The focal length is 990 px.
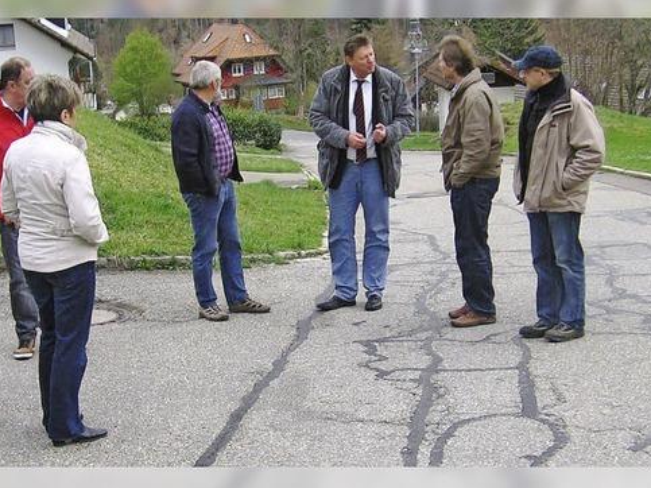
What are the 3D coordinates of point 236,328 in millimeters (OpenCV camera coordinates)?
(-607, 575, 6762)

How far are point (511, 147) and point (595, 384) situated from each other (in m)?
21.4

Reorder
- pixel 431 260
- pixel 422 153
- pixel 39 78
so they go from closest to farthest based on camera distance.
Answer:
1. pixel 39 78
2. pixel 431 260
3. pixel 422 153

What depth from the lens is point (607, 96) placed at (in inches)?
1650

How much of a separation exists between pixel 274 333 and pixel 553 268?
1.85m

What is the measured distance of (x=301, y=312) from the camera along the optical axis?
726 cm

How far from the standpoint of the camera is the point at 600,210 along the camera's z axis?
13.1 meters

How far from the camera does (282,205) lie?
45.5ft

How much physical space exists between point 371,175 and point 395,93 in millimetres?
599

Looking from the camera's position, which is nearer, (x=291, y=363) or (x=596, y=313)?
(x=291, y=363)

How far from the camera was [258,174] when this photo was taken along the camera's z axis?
21272 millimetres

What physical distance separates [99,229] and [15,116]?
5.64 ft

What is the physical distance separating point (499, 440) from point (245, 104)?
59.4 feet

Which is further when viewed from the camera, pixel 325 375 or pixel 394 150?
pixel 394 150

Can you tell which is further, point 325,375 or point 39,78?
point 325,375

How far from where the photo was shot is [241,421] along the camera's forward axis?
16.0 ft

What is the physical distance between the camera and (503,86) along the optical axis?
15947 mm

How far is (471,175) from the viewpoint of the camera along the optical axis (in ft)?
20.9

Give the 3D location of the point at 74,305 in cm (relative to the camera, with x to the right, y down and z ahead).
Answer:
(-111, 27, 434)

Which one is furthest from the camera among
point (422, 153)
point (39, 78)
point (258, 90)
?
point (422, 153)

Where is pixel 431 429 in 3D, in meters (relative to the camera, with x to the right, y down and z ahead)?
(0.50, 0.87, 4.69)

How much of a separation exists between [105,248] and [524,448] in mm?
5599

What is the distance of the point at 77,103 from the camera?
4366mm
